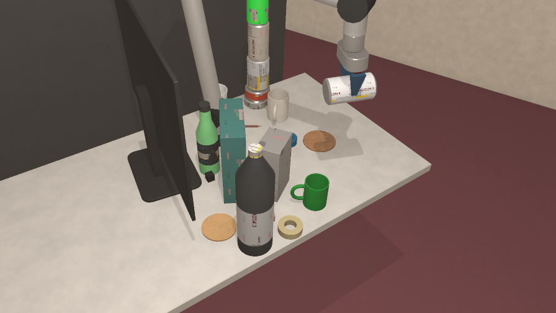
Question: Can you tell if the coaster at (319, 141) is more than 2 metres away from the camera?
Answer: nope

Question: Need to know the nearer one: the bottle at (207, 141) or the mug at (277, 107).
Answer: The bottle is the nearer one.

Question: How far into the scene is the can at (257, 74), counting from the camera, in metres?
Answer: About 1.5 metres from the camera.

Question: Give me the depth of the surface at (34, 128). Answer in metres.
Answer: Around 1.4 metres.

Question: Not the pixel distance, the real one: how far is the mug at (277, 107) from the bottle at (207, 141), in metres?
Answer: Best guess: 0.3 metres.

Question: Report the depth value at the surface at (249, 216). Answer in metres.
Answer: It's about 1.0 metres away.

